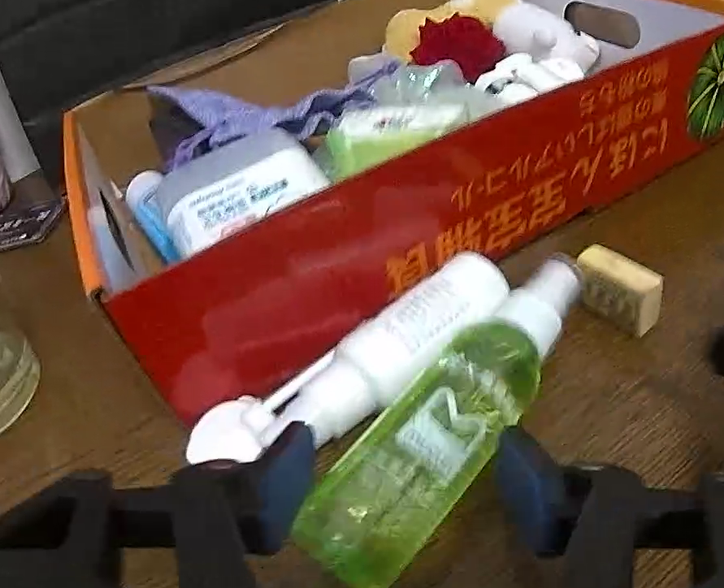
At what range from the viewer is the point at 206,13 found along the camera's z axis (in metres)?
0.392

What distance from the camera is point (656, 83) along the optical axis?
0.225 metres

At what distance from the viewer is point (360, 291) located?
0.675 ft

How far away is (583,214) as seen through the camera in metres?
0.256

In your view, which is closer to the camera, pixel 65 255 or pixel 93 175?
pixel 93 175

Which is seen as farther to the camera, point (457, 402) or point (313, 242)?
point (313, 242)

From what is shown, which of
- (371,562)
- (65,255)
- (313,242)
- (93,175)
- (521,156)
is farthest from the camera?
(65,255)

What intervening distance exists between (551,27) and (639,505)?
0.322 metres

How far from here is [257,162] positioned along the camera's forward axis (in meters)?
0.229

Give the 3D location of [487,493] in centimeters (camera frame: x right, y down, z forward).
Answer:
(3.5, 5.8, 16.7)

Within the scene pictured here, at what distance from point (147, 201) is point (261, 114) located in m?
0.083

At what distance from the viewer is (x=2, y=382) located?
22.8 cm

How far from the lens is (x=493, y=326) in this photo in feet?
0.573

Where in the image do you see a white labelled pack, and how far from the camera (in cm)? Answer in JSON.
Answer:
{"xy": [243, 192], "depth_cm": 22.1}

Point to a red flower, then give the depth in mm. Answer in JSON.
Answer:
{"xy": [458, 41], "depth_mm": 327}

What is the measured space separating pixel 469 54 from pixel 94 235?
230 mm

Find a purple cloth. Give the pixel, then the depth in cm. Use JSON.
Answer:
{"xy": [267, 114], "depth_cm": 25.6}

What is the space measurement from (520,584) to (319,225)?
0.118 metres

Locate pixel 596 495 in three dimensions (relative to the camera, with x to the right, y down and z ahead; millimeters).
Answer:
(37, 32, 88)

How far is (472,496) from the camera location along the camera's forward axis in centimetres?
16.7
